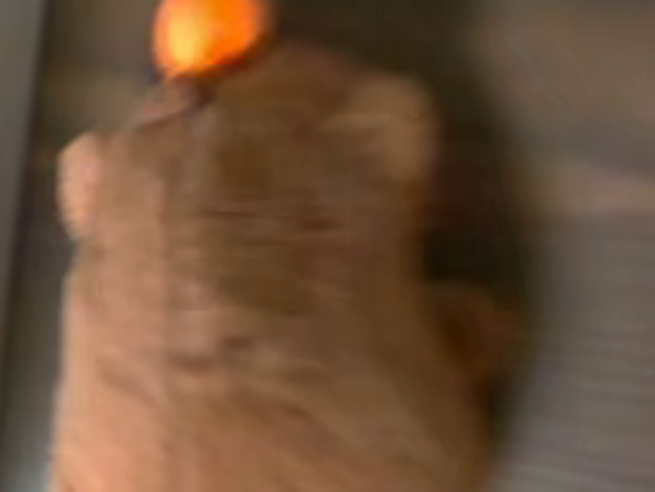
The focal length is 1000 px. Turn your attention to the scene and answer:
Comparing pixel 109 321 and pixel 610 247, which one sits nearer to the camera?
pixel 109 321

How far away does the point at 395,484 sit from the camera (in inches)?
6.38

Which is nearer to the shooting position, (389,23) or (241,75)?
(241,75)

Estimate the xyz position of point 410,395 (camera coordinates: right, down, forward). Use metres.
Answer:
(0.012, 0.024, 0.167)

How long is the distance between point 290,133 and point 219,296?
0.032 meters

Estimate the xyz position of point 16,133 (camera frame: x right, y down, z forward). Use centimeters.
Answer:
(-7.3, -2.7, 22.7)

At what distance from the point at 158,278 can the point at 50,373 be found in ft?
0.310

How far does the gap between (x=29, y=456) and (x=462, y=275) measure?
0.370ft

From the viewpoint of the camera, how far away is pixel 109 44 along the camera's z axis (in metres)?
0.233

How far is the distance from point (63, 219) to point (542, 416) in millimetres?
117

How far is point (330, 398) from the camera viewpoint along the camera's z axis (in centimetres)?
15.9

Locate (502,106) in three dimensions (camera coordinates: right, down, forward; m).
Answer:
(0.035, -0.029, 0.226)

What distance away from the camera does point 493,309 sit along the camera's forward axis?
0.742ft

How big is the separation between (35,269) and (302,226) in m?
0.100

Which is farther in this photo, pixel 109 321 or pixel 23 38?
pixel 23 38

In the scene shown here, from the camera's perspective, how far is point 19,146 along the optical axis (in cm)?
23.0

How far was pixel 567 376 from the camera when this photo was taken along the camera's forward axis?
0.749ft

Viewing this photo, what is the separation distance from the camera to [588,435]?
9.00 inches

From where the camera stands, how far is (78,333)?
166mm

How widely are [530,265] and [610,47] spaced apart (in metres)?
0.047

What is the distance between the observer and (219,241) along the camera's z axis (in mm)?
159
